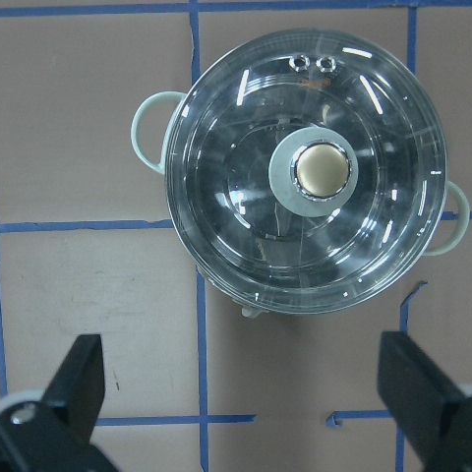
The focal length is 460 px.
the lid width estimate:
0.236 m
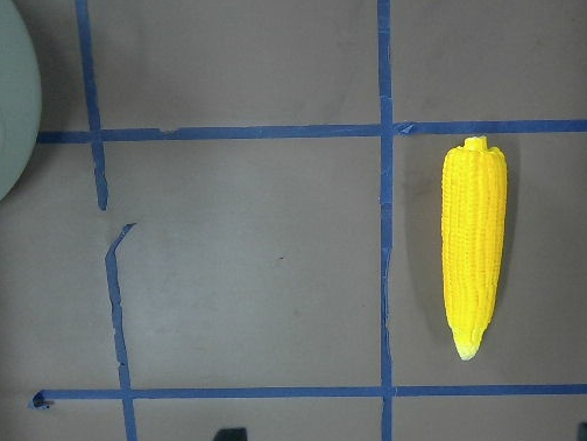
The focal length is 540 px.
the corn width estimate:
0.049 m
